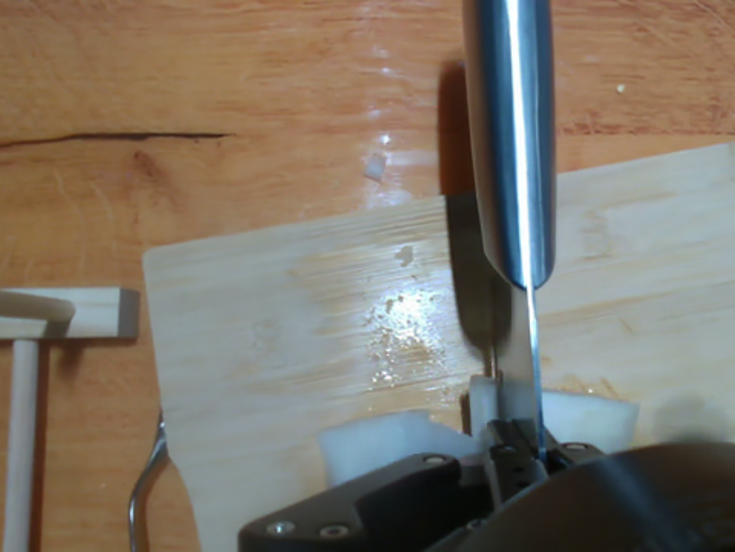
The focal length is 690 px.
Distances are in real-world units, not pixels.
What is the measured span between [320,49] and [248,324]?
123 mm

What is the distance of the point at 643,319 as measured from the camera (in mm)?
266

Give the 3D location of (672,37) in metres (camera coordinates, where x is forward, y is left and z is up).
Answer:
(0.294, -0.131, 0.102)

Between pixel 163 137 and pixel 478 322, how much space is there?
154mm

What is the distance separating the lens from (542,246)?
0.569 feet

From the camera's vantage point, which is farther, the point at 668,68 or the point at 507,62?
the point at 668,68

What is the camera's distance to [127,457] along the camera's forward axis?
280mm

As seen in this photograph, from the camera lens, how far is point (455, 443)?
0.849 feet

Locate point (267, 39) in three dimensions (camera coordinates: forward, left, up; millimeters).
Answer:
(303, 43, 102)

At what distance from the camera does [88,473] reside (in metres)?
0.280

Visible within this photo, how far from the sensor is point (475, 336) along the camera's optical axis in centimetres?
26.8

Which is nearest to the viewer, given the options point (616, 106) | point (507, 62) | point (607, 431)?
point (507, 62)

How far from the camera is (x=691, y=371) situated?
263mm

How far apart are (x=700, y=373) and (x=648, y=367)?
0.020 metres

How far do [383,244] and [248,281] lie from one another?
0.055 m

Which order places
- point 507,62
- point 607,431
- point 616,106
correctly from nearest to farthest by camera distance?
point 507,62, point 607,431, point 616,106

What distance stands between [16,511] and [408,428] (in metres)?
0.151

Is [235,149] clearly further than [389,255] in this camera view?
Yes

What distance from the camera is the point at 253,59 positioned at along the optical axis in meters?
0.302

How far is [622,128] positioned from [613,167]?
2.7 centimetres

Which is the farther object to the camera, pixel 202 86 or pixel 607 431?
pixel 202 86

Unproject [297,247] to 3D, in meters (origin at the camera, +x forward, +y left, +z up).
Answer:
(0.274, 0.027, 0.011)

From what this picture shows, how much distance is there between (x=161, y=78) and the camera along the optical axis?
0.992ft
